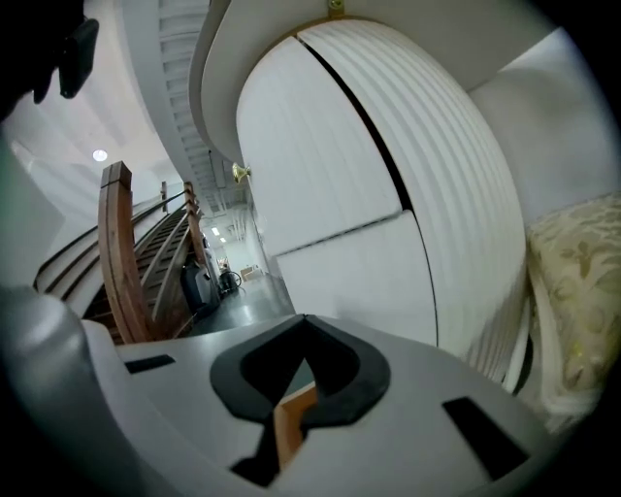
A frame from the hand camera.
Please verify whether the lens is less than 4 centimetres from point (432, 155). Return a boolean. false
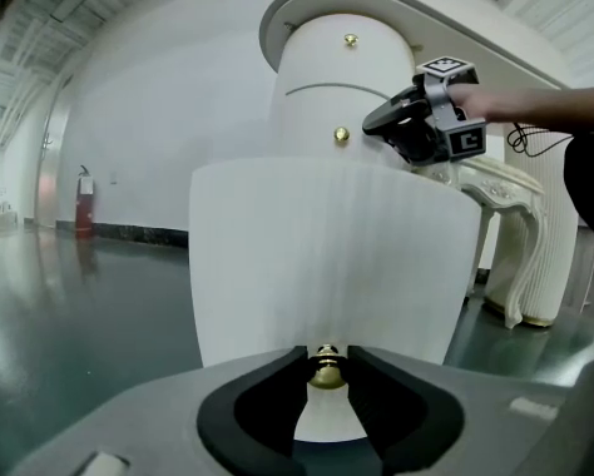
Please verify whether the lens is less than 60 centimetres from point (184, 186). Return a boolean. false
